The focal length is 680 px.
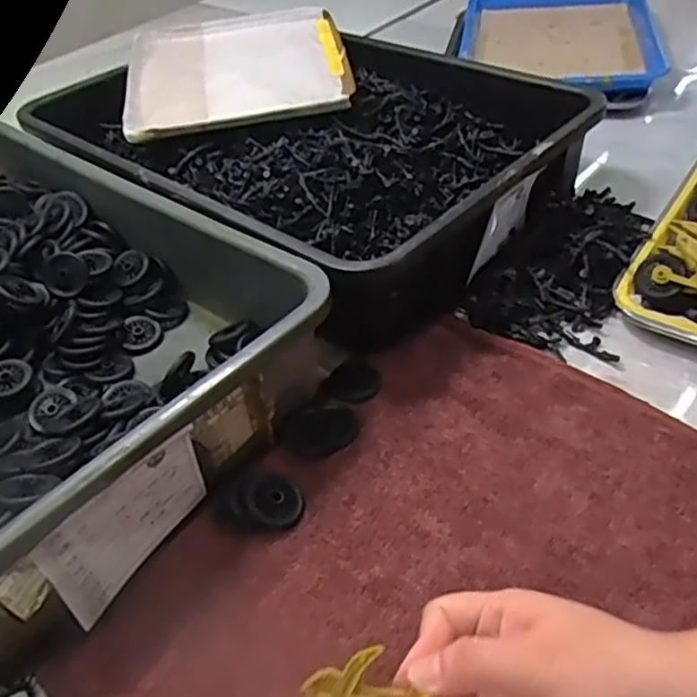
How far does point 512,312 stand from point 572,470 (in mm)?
140

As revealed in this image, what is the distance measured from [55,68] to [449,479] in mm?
1091

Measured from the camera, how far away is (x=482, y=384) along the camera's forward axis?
50.7cm

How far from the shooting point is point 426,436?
1.568 ft

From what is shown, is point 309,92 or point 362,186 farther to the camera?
point 309,92

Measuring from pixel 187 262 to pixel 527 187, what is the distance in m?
0.299

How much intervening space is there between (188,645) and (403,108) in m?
0.561

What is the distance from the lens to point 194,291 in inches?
23.84

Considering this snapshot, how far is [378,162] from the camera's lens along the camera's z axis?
0.678m

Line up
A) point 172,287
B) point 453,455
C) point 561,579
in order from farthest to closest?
point 172,287, point 453,455, point 561,579

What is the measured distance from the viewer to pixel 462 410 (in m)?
0.491

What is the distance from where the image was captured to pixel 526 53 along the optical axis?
0.967m

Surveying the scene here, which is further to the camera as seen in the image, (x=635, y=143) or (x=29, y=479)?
(x=635, y=143)

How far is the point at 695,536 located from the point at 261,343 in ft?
0.939

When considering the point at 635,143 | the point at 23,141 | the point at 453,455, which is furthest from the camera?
the point at 635,143

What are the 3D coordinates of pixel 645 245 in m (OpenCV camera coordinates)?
(0.261, -0.091, 0.596)

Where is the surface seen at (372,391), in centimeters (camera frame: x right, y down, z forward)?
(1.8, 3.2, 51.1)

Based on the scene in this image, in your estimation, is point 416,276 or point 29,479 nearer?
point 29,479

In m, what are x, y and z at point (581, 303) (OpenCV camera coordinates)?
(0.191, -0.037, 0.558)

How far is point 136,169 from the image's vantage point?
60.4 centimetres

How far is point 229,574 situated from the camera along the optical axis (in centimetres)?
41.0

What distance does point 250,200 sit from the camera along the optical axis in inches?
25.68

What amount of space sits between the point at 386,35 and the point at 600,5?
0.341 metres
